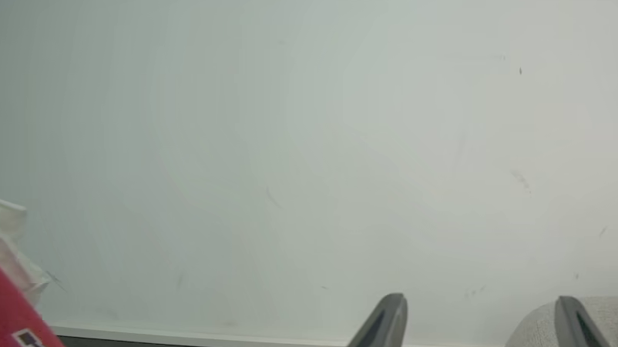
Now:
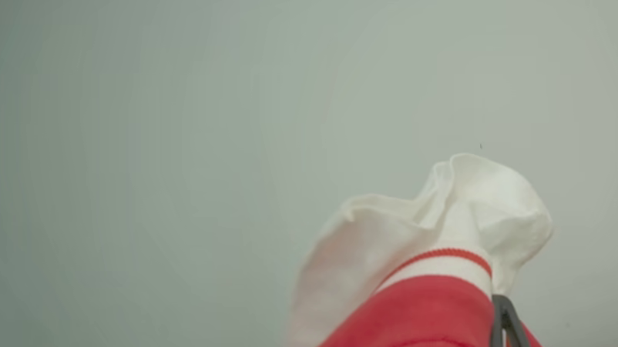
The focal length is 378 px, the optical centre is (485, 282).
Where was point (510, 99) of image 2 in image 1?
[550, 20]
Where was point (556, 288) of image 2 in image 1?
[565, 230]
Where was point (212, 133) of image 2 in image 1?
[215, 13]
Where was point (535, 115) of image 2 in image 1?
[573, 41]
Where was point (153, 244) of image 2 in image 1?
[132, 136]
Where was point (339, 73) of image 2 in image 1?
out of view
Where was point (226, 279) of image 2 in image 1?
[214, 185]
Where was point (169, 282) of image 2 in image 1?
[148, 183]
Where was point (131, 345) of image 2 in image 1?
[96, 251]
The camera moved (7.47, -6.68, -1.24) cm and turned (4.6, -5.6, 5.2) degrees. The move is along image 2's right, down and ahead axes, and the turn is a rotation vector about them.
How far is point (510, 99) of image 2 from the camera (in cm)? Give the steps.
In image 1: (550, 20)
Lens distortion: small
Without the rotation = (550, 20) rotated by (-4.6, 5.6, -5.2) degrees = (562, 52)
Shift in x = 562 - 510 = 52 px
Pixels from centre = 562 - 485 = 77 px
Depth = (focal length · move right - pixels from centre · move ahead) / shift = (378 · 7.47 - 77 · (-1.24)) / 52 = (2823.66 - (-95.48)) / 52 = 2919.14 / 52 = 56.1 cm
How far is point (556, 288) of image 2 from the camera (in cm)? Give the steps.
In image 1: (565, 230)
Lens distortion: small
Without the rotation = (565, 230) rotated by (-4.6, 5.6, -5.2) degrees = (600, 251)
Shift in x = 600 - 556 = 44 px
Pixels from centre = 600 - 485 = 115 px
Depth = (focal length · move right - pixels from centre · move ahead) / shift = (378 · 7.47 - 115 · (-1.24)) / 44 = (2823.66 - (-142.6)) / 44 = 2966.26 / 44 = 67.4 cm
